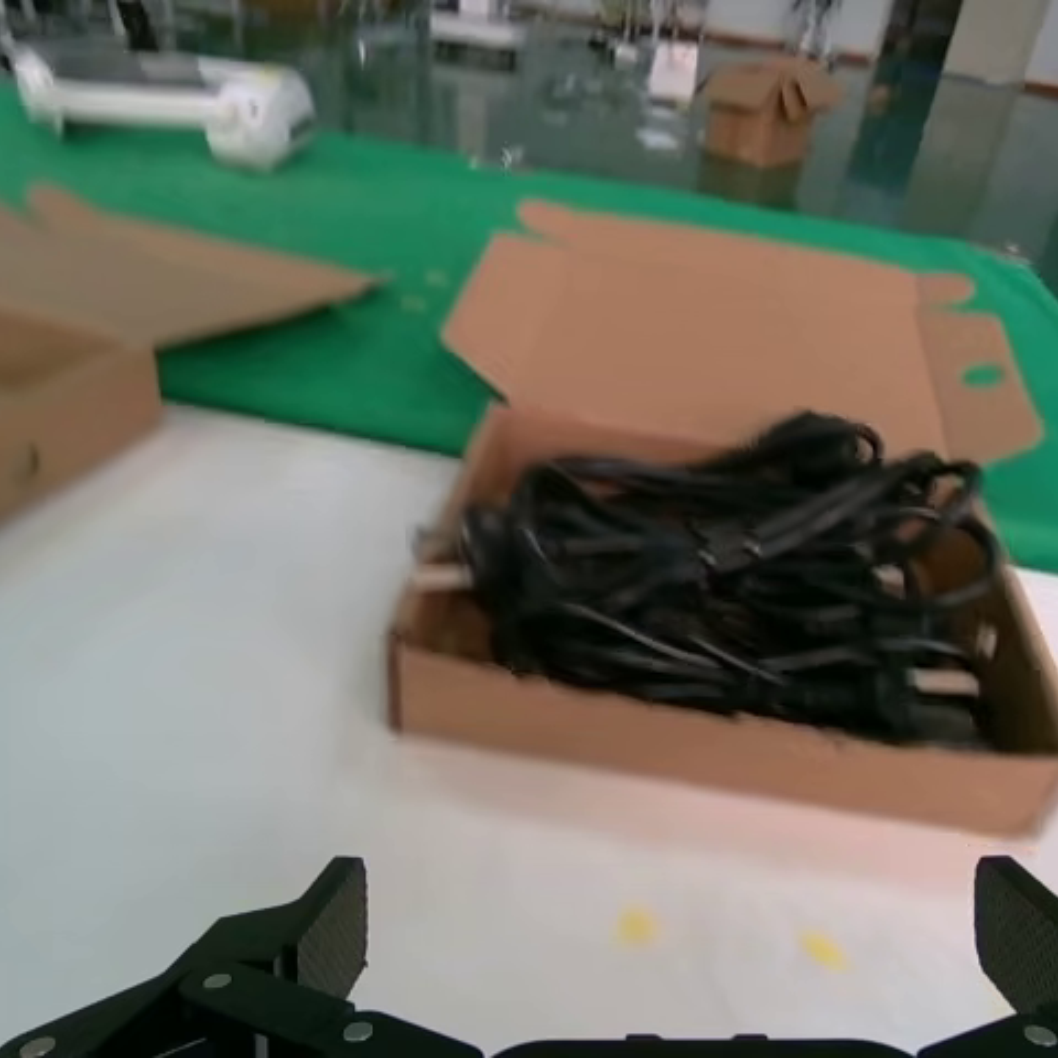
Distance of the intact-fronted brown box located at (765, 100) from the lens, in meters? 3.112 meters
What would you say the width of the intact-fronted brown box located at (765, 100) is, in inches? 17.2 inches
